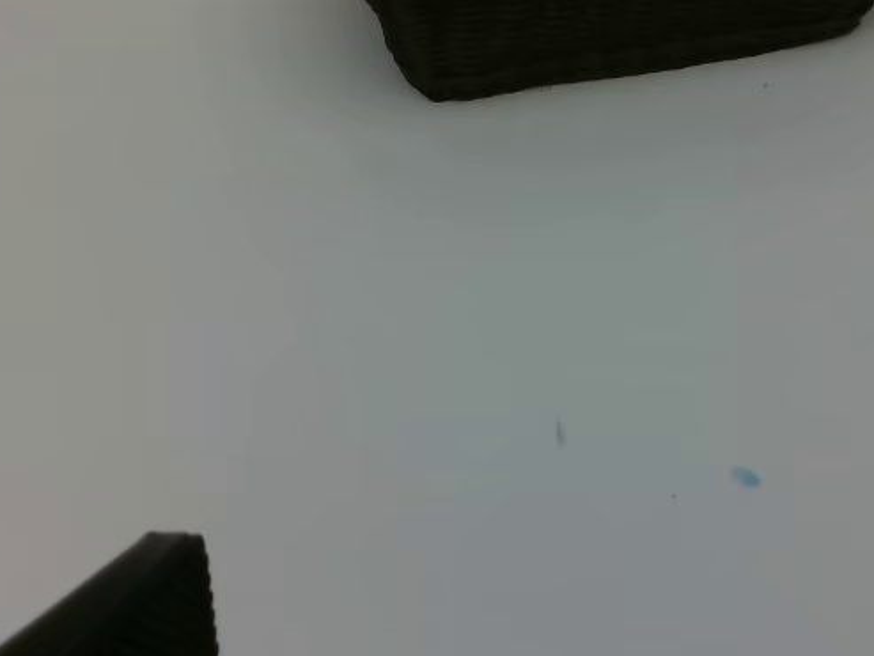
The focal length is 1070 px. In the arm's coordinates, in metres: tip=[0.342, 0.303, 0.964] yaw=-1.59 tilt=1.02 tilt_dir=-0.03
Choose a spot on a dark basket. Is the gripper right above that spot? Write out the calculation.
Dark basket: pixel (635, 4)
Spot straight below the gripper: below the image
Gap right in the image: about 0.056 m
Gap up in the image: about 0.358 m
Image right, in the arm's axes = (cos(yaw), sin(yaw)) = (cos(-1.59), sin(-1.59)) = (-0.019, -1.000)
Image up, in the arm's axes = (-sin(yaw), cos(yaw)) = (1.000, -0.019)
Move = gap right * image right + gap up * image up = 0.056 * (-0.019, -1.000) + 0.358 * (1.000, -0.019) = (0.357, -0.063) m
Target = tip + move = (0.342, 0.303) + (0.357, -0.063) = (0.699, 0.240) m
Length of the move = sqrt(0.357^2 + (-0.063)^2) = 0.363 m
Lined up (within 0.02 m)? 0.363 >= 0.02, so no
